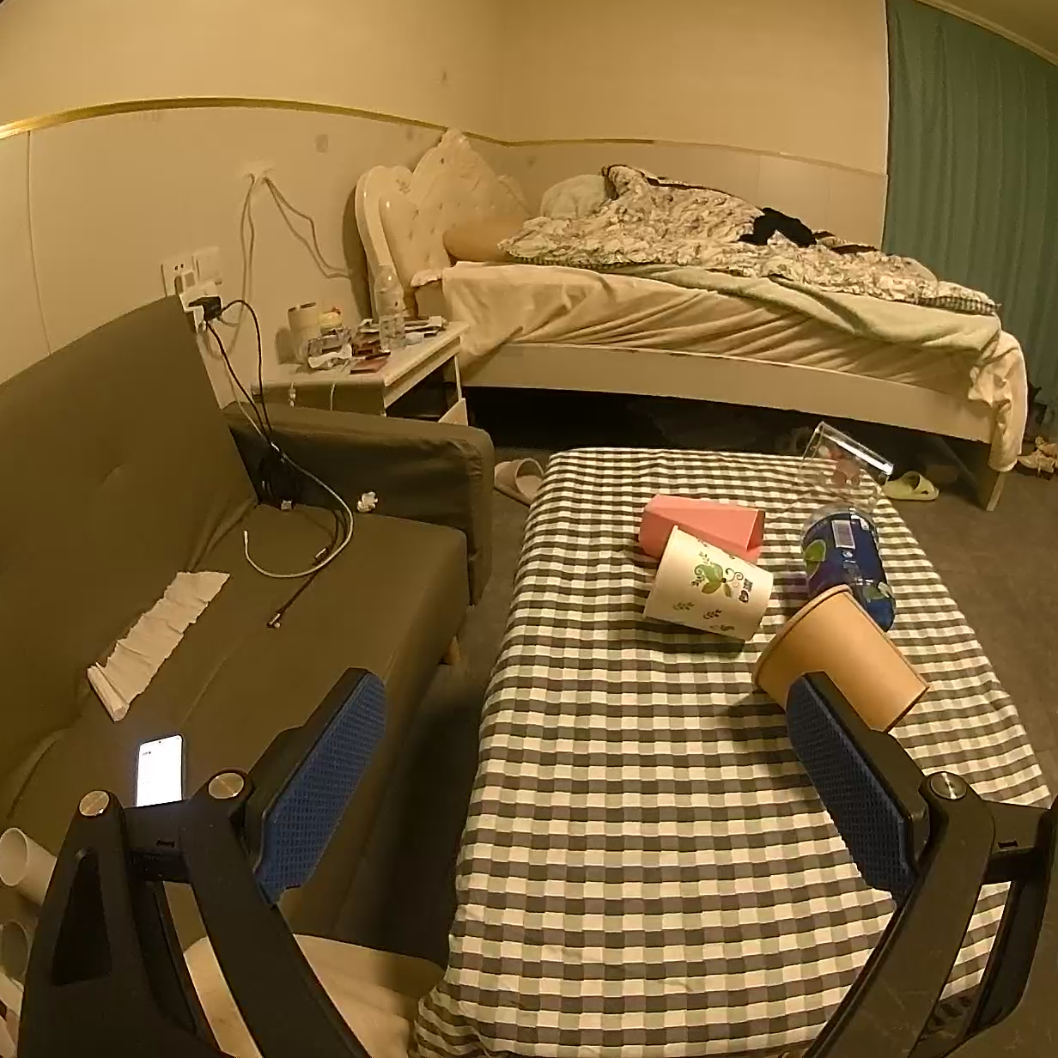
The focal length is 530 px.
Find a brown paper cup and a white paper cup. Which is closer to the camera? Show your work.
Brown paper cup: at (830, 637), depth ≈ 28.0 cm
White paper cup: at (702, 586), depth ≈ 35.2 cm
Comparison: 28.0 < 35.2
Answer: brown paper cup
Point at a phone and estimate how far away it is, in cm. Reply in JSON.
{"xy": [158, 757], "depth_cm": 43.8}
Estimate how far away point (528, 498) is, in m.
1.442
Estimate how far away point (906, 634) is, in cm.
37.4
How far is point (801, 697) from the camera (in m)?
0.106
